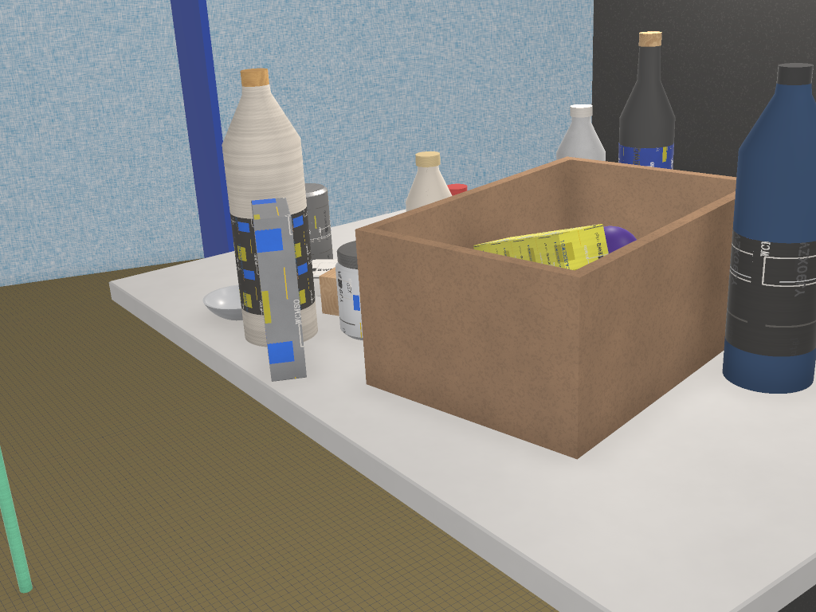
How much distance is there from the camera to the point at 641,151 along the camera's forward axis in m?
1.328

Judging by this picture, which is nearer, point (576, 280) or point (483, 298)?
point (576, 280)

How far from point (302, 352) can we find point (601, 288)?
35.2cm

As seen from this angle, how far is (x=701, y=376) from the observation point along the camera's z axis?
0.989 metres

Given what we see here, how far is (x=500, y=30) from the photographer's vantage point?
15.161 ft

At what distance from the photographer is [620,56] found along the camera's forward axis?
1801mm

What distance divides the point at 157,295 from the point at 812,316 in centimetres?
82.7

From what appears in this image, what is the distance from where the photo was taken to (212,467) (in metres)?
2.691

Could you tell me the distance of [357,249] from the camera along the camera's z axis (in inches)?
37.71

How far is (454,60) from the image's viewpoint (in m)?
4.599

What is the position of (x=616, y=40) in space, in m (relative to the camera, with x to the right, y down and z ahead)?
(0.391, -0.499, 1.799)

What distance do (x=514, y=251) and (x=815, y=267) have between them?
28.5 centimetres

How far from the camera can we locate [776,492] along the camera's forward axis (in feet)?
2.562

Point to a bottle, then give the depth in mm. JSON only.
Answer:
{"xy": [260, 176], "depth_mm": 1046}

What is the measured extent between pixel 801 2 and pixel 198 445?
6.598ft

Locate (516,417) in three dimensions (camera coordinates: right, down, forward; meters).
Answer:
(0.100, 0.102, 0.880)

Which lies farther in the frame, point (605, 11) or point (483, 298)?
point (605, 11)

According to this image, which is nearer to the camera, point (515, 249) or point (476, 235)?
point (515, 249)
